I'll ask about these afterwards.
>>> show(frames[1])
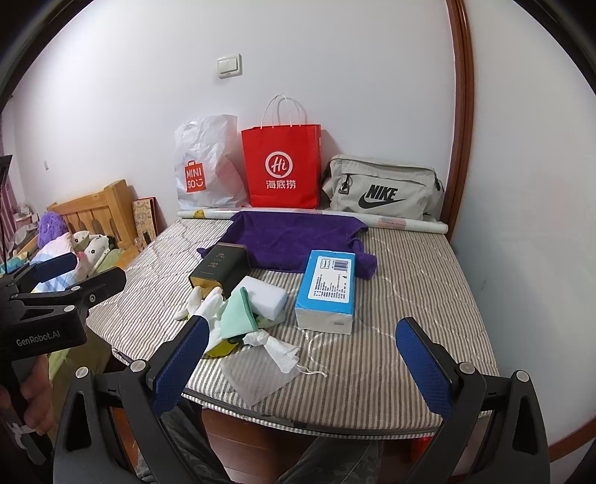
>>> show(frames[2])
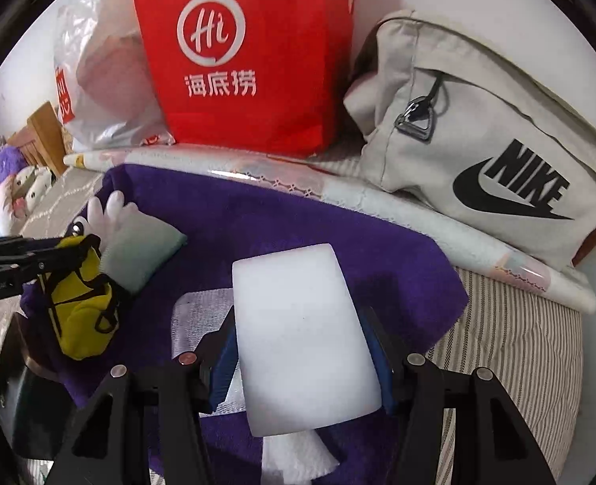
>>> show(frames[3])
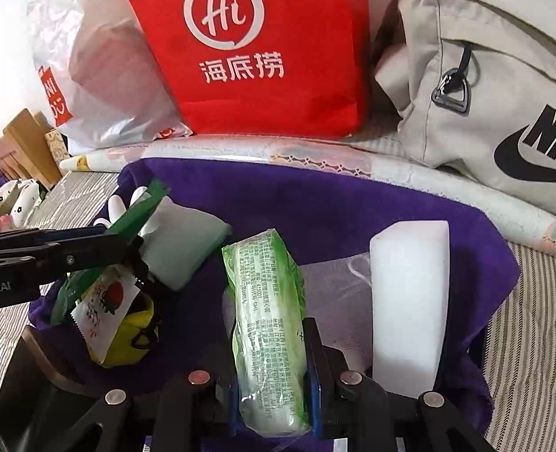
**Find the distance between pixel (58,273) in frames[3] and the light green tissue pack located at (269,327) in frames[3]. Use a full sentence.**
The Euclidean distance from pixel (58,273) in frames[3] to the light green tissue pack located at (269,327) in frames[3] measures 11.4 cm.

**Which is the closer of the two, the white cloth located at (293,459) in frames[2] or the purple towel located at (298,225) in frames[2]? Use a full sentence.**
Between the white cloth located at (293,459) in frames[2] and the purple towel located at (298,225) in frames[2], the one closer to the camera is the white cloth.

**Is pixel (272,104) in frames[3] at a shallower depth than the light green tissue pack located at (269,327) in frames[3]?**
No.

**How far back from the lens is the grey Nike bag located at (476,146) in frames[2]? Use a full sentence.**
The distance from the camera to the grey Nike bag located at (476,146) in frames[2] is 14.3 cm.

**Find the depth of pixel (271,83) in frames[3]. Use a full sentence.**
Looking through the camera, pixel (271,83) in frames[3] is about 24.9 cm away.

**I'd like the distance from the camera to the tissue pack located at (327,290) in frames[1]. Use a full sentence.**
The camera sees the tissue pack located at (327,290) in frames[1] at a depth of 36.6 cm.

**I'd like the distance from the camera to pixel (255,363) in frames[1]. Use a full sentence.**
Measured from the camera, pixel (255,363) in frames[1] is 32.2 cm away.

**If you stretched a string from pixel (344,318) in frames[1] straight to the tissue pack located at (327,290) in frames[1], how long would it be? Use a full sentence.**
A string stretched from pixel (344,318) in frames[1] to the tissue pack located at (327,290) in frames[1] would measure 5.6 cm.

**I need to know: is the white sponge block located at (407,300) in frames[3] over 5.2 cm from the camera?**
Yes.

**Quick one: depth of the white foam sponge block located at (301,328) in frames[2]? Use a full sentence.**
The white foam sponge block located at (301,328) in frames[2] is at a depth of 9.8 cm.

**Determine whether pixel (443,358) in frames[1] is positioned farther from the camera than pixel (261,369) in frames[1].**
No.

